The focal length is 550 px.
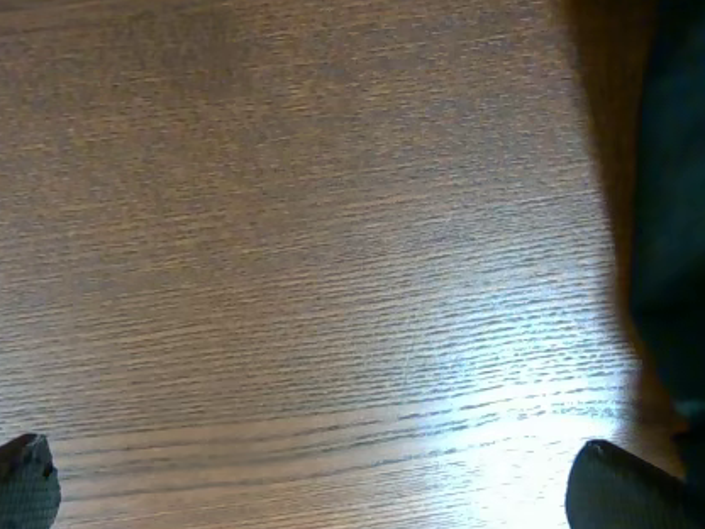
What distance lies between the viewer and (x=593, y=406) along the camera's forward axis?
0.219 metres

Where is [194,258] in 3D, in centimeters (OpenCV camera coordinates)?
(-5.3, -0.2, 18.1)

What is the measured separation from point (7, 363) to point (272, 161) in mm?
117

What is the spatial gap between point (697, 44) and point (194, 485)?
8.69 inches

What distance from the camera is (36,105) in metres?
0.160

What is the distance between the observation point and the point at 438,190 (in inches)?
7.25

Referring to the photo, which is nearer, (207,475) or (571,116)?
(571,116)

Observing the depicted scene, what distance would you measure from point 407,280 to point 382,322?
1.8 cm

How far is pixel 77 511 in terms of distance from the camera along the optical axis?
8.09 inches

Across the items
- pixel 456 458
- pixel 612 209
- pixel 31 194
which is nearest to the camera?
pixel 31 194

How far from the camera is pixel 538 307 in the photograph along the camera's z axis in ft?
0.664

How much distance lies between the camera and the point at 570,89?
17.9cm

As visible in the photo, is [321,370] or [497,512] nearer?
[321,370]

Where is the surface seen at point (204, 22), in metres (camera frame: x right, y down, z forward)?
(-0.044, -0.072, 0.159)

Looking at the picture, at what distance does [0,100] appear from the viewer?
158 mm

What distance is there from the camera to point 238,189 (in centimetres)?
17.5

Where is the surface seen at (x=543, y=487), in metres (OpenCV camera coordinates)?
(0.077, 0.090, 0.228)

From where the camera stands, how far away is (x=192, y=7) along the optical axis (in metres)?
0.158

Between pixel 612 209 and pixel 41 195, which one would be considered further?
pixel 612 209

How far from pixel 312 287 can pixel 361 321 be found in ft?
0.072

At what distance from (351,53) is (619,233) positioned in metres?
0.111

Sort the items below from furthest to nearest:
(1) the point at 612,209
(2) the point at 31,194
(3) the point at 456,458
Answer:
(3) the point at 456,458, (1) the point at 612,209, (2) the point at 31,194

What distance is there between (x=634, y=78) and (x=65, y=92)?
0.584 ft
